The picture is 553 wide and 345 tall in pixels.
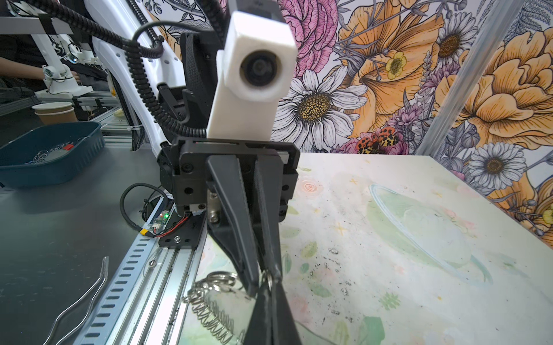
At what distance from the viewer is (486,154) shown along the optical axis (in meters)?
0.56

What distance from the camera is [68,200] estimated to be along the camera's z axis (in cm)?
43.2

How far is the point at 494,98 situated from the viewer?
538 millimetres

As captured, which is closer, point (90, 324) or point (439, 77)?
point (90, 324)

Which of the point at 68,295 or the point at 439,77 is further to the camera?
the point at 439,77

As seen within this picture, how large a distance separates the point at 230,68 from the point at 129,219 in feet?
1.36

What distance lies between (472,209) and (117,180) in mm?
898

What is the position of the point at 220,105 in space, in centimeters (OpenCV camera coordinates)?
(-3.3, -4.6, 12.7)

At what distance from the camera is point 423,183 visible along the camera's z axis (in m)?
0.56

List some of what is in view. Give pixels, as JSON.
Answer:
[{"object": "small silver ring", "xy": [268, 278]}]

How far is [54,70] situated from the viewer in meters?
0.86

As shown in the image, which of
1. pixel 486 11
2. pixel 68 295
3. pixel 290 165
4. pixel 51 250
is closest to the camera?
pixel 290 165

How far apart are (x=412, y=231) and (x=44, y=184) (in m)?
0.85

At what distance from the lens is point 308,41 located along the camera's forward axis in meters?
0.54

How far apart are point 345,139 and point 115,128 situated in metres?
0.85

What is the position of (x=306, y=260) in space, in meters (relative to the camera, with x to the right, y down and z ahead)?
(0.063, 0.134, 0.351)

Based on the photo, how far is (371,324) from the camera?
0.28 m

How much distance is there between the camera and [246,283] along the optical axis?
0.329ft
